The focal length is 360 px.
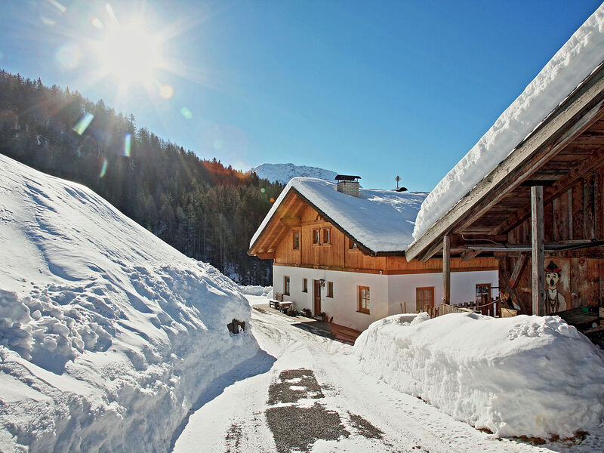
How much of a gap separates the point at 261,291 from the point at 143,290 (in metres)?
20.9

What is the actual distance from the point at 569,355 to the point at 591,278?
2.93 m

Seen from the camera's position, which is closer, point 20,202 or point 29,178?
point 20,202

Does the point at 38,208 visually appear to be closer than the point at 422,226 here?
Yes

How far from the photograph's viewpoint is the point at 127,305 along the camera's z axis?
6559 mm

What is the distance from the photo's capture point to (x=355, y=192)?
731 inches

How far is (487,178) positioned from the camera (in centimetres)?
694

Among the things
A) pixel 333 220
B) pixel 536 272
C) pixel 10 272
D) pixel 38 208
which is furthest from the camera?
pixel 333 220

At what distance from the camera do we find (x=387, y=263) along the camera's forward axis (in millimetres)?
13125

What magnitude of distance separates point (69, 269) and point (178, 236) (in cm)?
6040

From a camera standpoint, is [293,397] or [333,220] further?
[333,220]

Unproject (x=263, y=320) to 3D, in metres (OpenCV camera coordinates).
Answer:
(-1.73, 4.26, 16.22)

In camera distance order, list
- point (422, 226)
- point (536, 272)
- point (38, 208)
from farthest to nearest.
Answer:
1. point (422, 226)
2. point (38, 208)
3. point (536, 272)

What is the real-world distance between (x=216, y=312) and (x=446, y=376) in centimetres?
571

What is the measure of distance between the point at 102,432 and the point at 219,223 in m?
59.9

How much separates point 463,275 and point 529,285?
6.55 meters

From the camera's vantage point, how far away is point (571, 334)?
5.42 metres

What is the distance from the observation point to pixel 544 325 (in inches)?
218

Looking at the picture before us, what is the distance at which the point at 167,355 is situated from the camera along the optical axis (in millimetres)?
6309

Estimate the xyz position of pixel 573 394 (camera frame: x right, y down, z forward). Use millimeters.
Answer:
(3698, 2289, 4871)

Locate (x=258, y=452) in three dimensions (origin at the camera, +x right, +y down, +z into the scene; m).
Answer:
(-0.61, 3.15, 4.99)

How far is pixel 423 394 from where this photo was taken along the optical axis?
6.78 metres

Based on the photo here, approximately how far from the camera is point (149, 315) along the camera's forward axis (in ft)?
22.5
